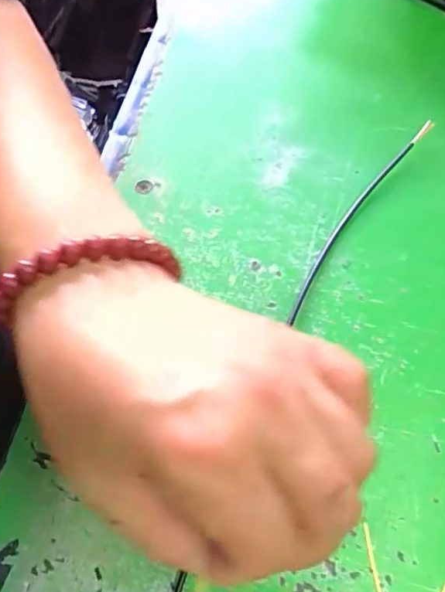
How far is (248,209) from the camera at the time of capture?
0.958 ft

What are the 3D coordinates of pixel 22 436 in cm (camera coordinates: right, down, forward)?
(-9.1, 6.4, 23.7)

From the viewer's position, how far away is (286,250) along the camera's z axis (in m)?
0.280

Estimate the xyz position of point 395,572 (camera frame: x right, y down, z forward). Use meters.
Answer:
(0.069, 0.111, 0.210)

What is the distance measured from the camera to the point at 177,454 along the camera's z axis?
0.448ft

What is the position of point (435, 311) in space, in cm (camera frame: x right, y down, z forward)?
(10.2, 0.8, 26.5)

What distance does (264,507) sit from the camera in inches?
5.53

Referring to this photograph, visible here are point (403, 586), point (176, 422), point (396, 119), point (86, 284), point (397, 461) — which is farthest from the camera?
point (396, 119)

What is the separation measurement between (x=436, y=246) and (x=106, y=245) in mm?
181

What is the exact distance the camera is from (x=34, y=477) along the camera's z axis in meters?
0.228

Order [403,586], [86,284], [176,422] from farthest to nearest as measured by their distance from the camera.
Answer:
[403,586] → [86,284] → [176,422]

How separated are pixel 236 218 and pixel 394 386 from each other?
11.7cm

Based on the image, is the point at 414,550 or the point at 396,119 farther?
the point at 396,119

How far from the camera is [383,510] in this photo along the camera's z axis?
220 mm

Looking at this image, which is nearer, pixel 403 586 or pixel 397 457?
pixel 403 586

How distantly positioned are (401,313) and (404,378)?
34mm

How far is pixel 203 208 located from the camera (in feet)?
0.951

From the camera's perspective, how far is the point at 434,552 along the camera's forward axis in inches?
8.39

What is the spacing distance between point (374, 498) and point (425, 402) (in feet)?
0.165

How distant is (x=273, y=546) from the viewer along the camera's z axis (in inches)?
5.75

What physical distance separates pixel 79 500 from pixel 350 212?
0.195 m

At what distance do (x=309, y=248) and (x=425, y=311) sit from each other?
6.4 centimetres

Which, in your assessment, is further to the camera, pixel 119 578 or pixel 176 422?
pixel 119 578
